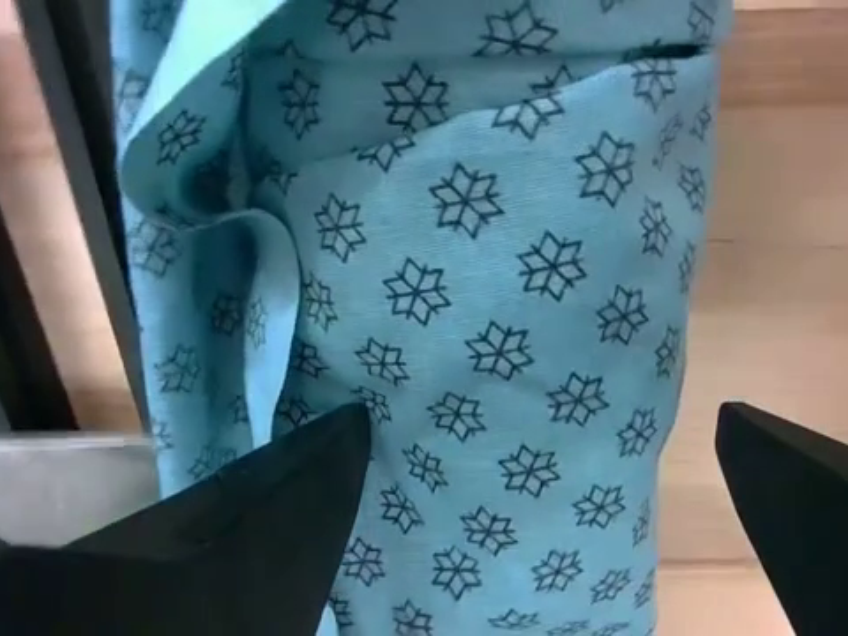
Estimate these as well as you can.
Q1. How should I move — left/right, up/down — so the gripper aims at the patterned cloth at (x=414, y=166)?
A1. Left by 2.3 centimeters, up by 4.8 centimeters.

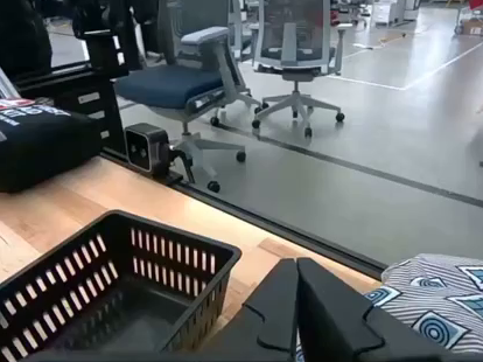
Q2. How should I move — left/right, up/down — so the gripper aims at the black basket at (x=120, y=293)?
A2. Left by 11.4 centimeters, down by 9.9 centimeters.

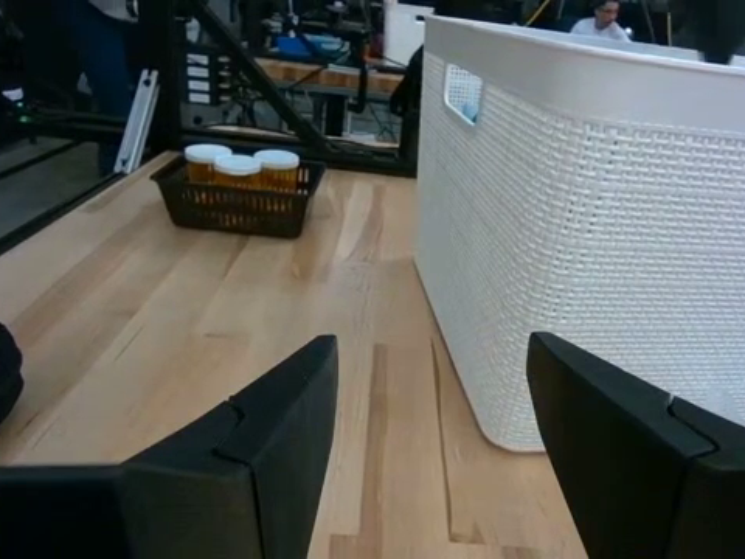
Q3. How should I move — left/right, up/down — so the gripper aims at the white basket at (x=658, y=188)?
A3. Right by 9.7 centimeters, up by 1.8 centimeters.

